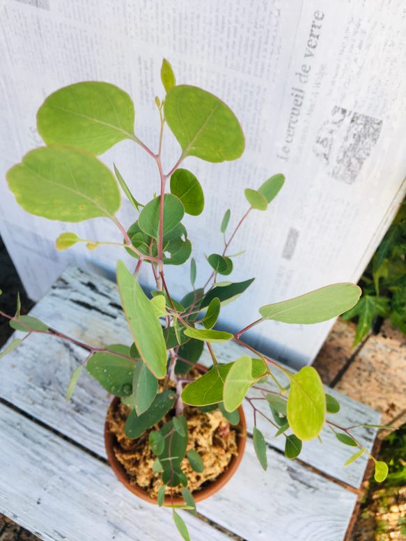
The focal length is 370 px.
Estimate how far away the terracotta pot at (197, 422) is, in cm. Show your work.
Endpoints: (105, 447), (245, 447)
Physical size ≈ 22.1 cm
Size in pixels = 245 - 105 = 140 px
Depth = focal length × physical size / size in pixels = 370 × 22.1 / 140 = 58.4 cm
